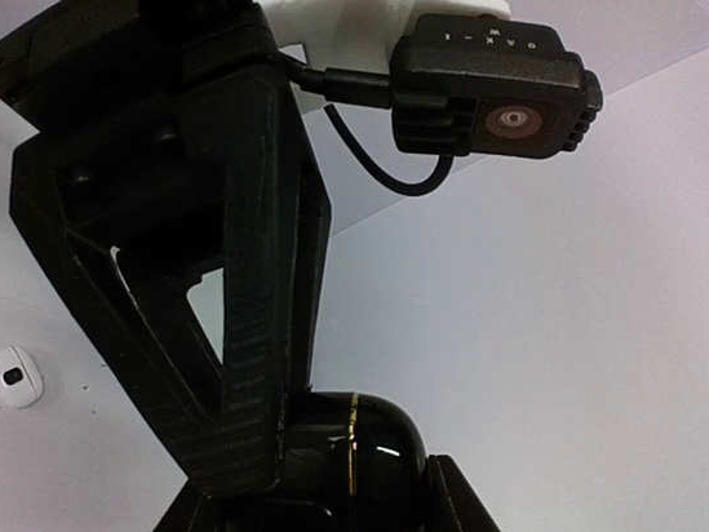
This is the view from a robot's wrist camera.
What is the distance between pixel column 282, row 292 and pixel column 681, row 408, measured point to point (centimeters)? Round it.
About 56 cm, straight-line.
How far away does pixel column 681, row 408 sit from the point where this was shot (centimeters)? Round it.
It's 42 cm away.
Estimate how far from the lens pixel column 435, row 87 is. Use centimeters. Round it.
Its depth is about 10 cm.
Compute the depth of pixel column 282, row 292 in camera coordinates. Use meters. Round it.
The depth is 0.08 m.
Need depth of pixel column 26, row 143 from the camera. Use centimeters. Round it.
About 8 cm.
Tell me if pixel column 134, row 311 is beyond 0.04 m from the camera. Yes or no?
Yes.
